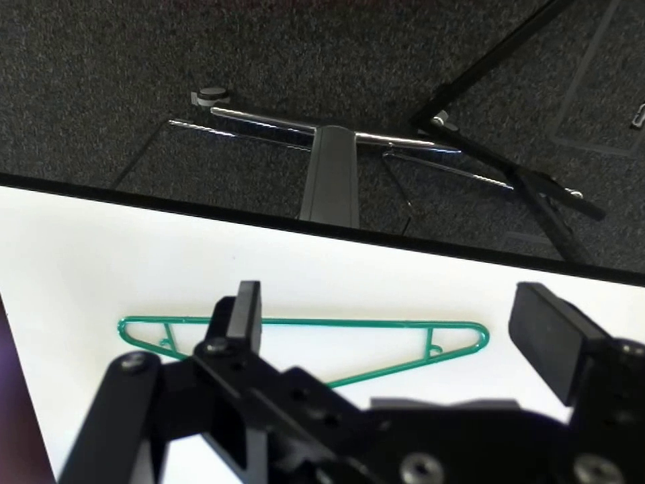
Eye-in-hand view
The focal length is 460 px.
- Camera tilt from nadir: 33°
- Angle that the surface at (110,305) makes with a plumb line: 90°
